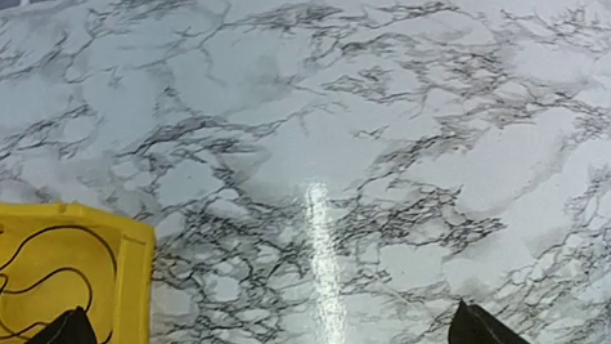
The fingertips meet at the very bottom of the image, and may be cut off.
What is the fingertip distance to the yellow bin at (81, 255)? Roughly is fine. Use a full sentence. The gap between the jaw tips and the yellow bin is about 30cm.
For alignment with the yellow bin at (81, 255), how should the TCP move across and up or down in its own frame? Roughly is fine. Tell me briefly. Shift 16cm to the left and 16cm down.
